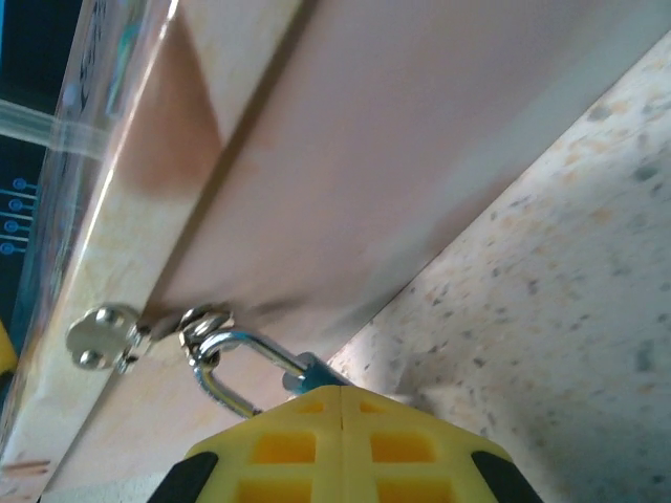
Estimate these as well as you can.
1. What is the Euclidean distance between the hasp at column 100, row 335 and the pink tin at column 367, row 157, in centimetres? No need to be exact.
Straight line: 7 centimetres.
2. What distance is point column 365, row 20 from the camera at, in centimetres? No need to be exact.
I'd estimate 6 centimetres.
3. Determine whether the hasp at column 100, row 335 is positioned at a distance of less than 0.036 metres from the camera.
no
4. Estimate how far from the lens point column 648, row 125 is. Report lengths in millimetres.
Close to 82 millimetres.
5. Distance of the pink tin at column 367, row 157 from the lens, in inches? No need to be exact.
It's 3 inches away.
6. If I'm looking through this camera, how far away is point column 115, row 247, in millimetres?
It's about 73 millimetres away.
